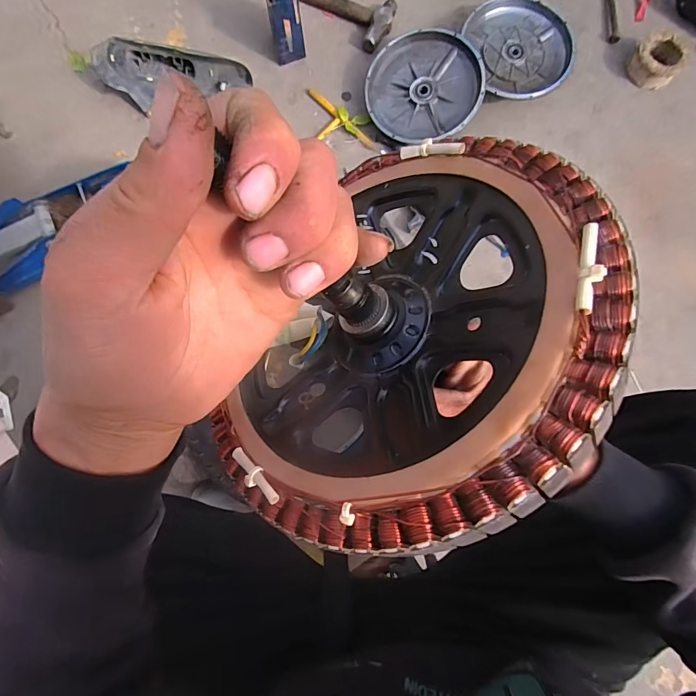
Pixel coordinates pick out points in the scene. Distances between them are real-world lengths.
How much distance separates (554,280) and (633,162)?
892 mm

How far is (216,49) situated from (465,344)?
0.989 meters

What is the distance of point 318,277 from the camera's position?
5.69 inches

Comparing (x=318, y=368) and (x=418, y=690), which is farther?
(x=418, y=690)

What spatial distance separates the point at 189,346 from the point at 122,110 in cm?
94.2

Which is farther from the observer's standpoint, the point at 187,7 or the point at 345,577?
the point at 187,7

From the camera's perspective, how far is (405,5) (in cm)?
84.8

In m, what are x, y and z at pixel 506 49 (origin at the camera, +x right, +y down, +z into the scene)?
(0.307, -0.582, 0.810)

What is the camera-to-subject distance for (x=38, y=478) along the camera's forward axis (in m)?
0.182

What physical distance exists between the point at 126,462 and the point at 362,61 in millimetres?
927

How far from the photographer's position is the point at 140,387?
13.6 cm

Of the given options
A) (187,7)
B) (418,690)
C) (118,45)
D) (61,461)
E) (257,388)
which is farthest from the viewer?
(187,7)

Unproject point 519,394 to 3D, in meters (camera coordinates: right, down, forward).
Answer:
(0.058, 0.016, 0.138)

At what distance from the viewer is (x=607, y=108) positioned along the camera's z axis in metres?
0.830

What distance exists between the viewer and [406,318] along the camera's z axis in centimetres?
19.4

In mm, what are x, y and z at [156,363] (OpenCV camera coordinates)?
(-65, 5, 134)

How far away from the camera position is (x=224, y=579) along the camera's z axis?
0.354 meters

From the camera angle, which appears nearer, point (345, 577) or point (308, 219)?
point (308, 219)

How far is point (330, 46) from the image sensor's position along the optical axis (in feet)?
2.792

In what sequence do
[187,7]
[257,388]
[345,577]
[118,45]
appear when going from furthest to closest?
1. [187,7]
2. [118,45]
3. [345,577]
4. [257,388]

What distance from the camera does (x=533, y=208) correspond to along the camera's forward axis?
0.166 m

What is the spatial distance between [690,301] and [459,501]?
0.910 metres

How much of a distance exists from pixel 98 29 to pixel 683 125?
1215mm
